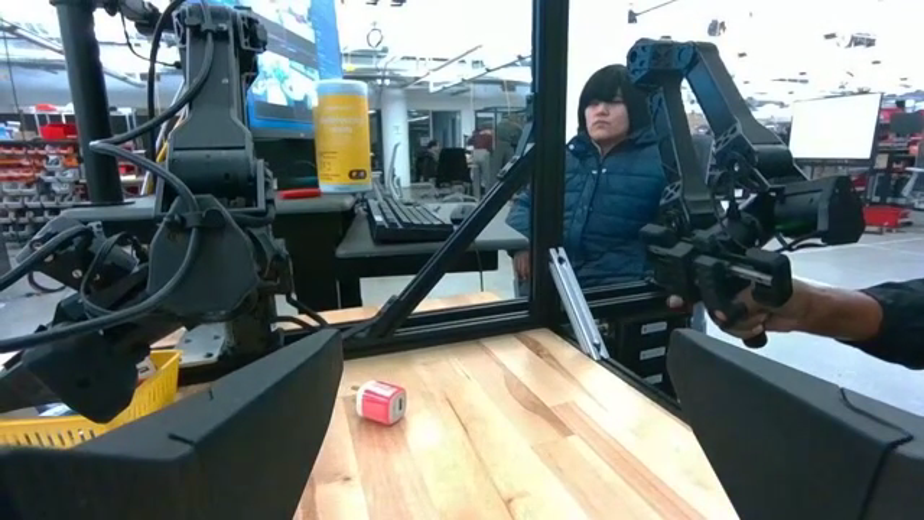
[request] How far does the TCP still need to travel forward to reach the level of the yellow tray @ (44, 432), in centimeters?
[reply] 16.8 centimeters along the approach axis.
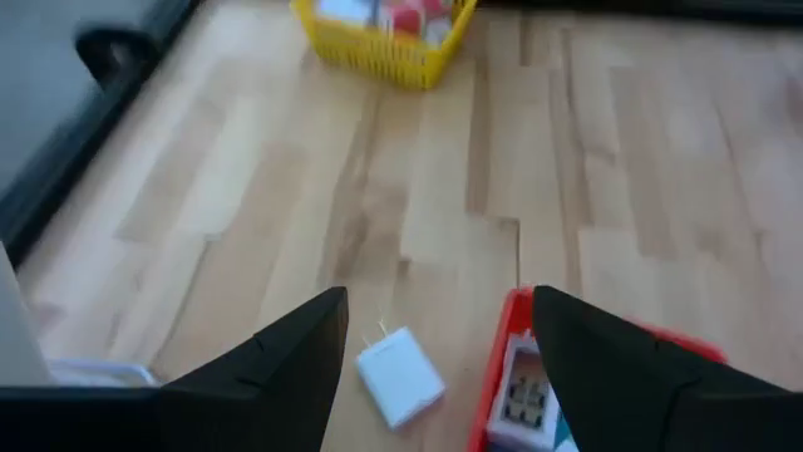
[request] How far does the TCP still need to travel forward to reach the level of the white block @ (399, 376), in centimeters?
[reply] 9.0 centimeters along the approach axis.
